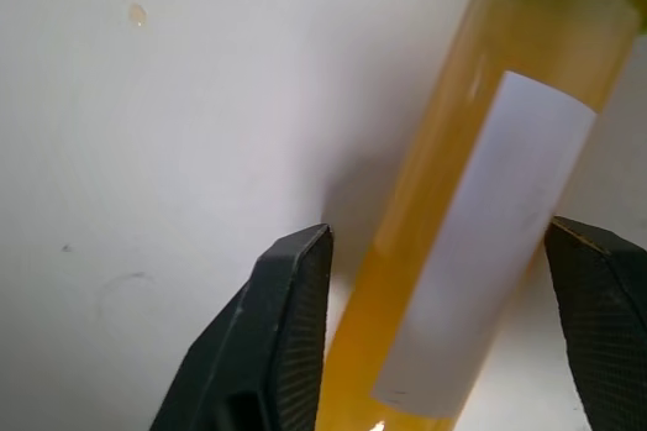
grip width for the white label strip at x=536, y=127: 1.6cm.
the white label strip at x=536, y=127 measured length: 6.0cm.
